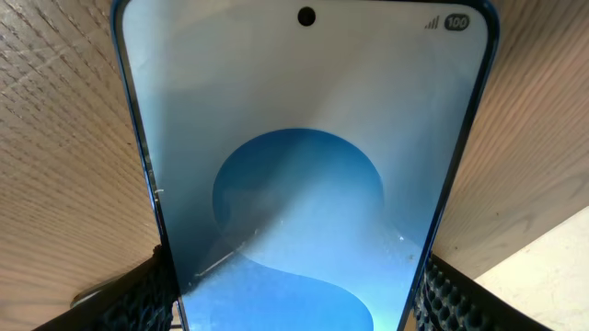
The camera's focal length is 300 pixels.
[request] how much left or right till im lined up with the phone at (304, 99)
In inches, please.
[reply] 0.1 in to the right.
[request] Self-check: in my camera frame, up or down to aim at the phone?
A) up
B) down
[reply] A
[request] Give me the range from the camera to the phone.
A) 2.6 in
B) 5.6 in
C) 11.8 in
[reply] A
